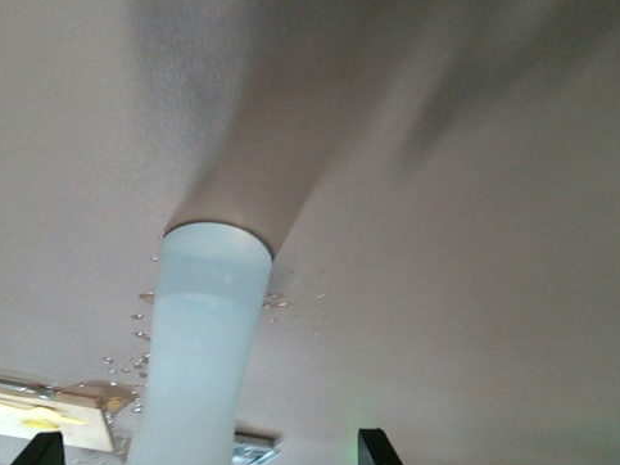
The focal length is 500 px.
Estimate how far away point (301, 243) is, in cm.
30.1
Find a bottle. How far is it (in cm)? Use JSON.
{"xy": [200, 369], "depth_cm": 25.7}
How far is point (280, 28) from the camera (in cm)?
18.2
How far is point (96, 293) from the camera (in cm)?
39.2
